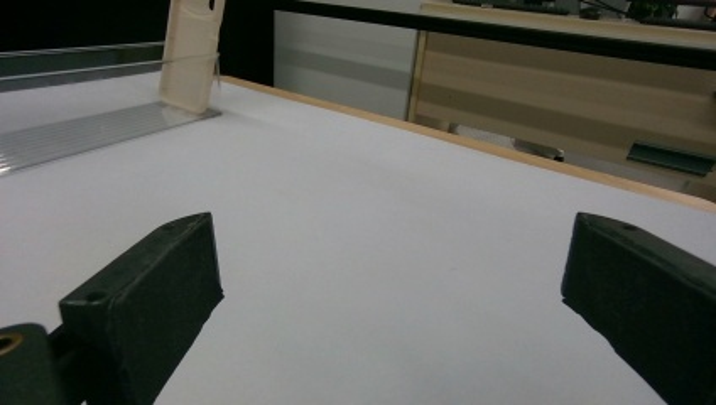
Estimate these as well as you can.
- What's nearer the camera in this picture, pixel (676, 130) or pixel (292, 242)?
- Pixel (292, 242)
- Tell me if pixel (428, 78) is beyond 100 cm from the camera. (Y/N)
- Y
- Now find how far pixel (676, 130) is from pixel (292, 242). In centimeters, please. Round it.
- 140 cm
